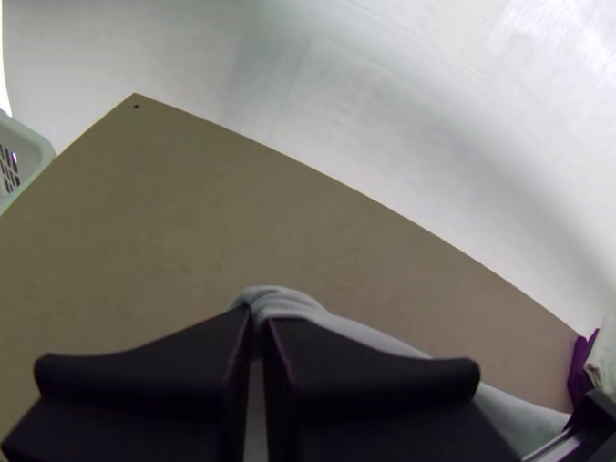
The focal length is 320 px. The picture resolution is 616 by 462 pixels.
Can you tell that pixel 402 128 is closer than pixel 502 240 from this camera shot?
Yes

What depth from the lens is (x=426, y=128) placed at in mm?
363

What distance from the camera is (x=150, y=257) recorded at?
0.771ft

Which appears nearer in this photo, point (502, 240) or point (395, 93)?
point (395, 93)

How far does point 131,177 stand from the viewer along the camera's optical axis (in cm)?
26.9

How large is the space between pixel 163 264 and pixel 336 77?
0.278 m

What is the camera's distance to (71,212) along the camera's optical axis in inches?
8.72

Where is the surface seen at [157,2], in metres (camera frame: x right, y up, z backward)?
(-0.172, 0.287, -0.279)

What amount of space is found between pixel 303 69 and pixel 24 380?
41.1cm

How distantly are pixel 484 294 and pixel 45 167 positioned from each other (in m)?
0.565

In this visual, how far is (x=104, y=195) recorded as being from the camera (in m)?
0.246

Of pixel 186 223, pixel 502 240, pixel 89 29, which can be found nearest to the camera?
pixel 186 223

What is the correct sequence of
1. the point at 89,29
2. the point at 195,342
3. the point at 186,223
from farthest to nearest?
the point at 89,29 > the point at 186,223 > the point at 195,342

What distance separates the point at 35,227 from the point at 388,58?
1.306 ft

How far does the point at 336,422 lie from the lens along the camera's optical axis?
0.042 meters

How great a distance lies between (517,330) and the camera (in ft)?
1.268

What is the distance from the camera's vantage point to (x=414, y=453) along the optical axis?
0.035m

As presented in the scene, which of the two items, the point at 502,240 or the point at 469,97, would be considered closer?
the point at 469,97

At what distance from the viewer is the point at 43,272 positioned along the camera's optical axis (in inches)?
7.22

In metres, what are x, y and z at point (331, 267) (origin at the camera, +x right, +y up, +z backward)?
(0.023, -0.036, -0.307)

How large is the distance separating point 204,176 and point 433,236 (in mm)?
303

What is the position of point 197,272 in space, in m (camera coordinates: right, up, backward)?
(-0.091, -0.034, -0.246)

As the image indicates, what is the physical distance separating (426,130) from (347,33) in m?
0.153
